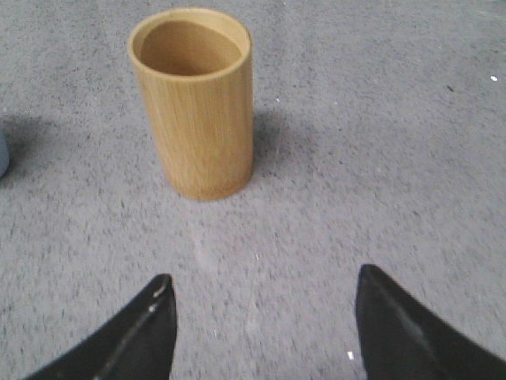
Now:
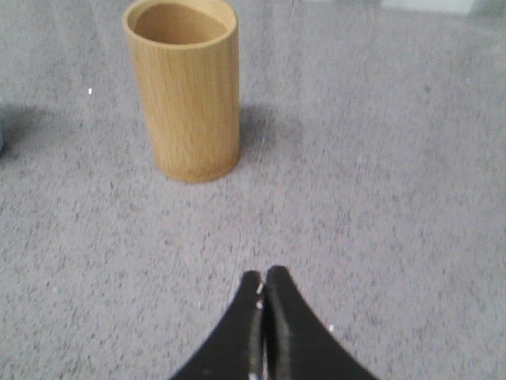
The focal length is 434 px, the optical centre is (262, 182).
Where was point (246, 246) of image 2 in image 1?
[262, 269]
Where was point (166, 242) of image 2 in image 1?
[180, 265]
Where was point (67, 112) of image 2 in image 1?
[75, 122]
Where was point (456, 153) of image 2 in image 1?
[481, 162]
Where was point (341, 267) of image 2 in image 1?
hidden
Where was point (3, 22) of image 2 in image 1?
[6, 22]
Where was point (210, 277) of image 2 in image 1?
[226, 303]
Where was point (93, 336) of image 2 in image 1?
hidden
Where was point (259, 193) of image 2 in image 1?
[274, 210]
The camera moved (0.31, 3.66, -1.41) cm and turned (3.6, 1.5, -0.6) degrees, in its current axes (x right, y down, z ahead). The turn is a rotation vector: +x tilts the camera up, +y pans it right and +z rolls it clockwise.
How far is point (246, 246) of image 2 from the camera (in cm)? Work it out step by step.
In image 1: (262, 269)
Lens distortion: small
Corrected for the turn = (262, 269) rotated by (-3.6, -1.5, 0.6) degrees = (249, 298)
Parallax in y = 298 − 246 = 52 px
Pixels from centre = 298 − 182 = 116 px
Depth = (focal length × move down − pixels from centre × move ahead) / parallax = (434 × 3.66 − 116 × (-1.41)) / 52 = (1588.44 − (-163.56)) / 52 = 1752 / 52 = 33.7 cm
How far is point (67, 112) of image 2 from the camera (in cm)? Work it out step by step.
In image 1: (75, 122)
Lens distortion: small
Corrected for the turn = (75, 122) rotated by (-3.6, -1.5, 0.6) degrees = (63, 147)
Parallax in y = 147 − 112 = 35 px
Pixels from centre = 147 − 182 = -35 px
Depth = (focal length × move down − pixels from centre × move ahead) / parallax = (434 × 3.66 − (-35) × (-1.41)) / 35 = (1588.44 − 49.35) / 35 = 1539.09 / 35 = 44.0 cm
